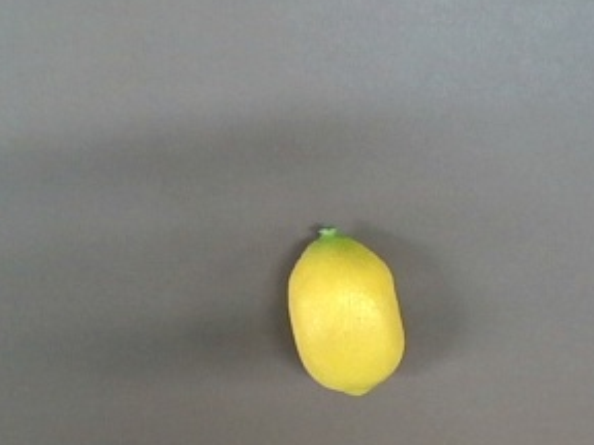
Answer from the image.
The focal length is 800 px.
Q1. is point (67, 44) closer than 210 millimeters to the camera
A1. no

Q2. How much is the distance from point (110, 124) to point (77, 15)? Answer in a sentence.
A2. Measured point to point, point (110, 124) and point (77, 15) are 58 millimeters apart.

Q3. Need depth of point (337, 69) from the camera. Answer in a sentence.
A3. Looking through the camera, point (337, 69) is about 442 millimeters away.

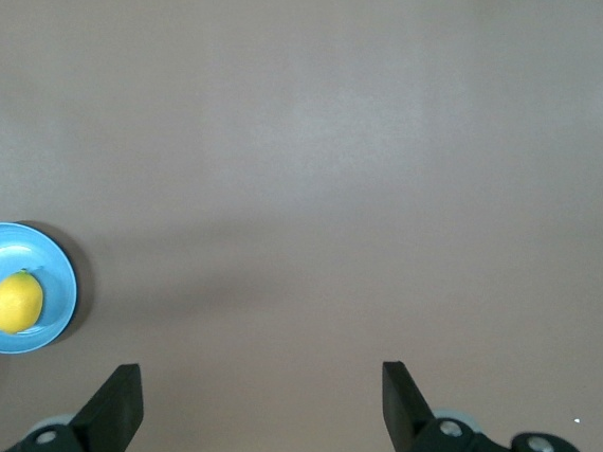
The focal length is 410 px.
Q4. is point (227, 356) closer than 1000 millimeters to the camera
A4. yes

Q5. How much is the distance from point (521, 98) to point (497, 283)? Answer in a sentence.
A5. Measured point to point, point (521, 98) and point (497, 283) are 287 millimeters apart.

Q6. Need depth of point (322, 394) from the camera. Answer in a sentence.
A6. Looking through the camera, point (322, 394) is about 662 millimeters away.

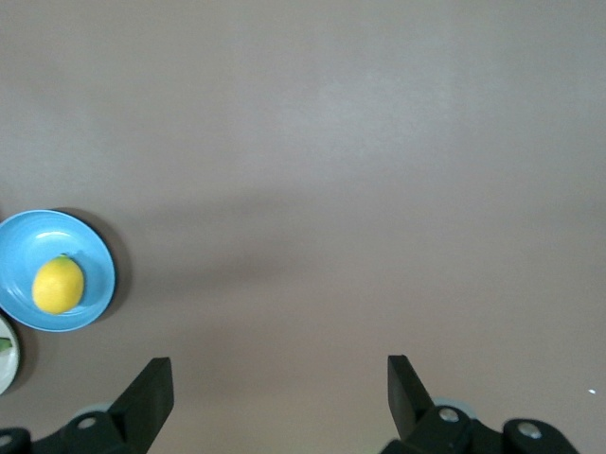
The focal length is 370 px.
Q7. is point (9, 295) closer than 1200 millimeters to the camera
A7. yes

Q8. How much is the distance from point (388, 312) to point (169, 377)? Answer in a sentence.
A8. Measured point to point, point (388, 312) and point (169, 377) are 504 millimeters apart.

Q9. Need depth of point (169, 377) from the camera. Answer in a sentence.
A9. Looking through the camera, point (169, 377) is about 146 millimeters away.

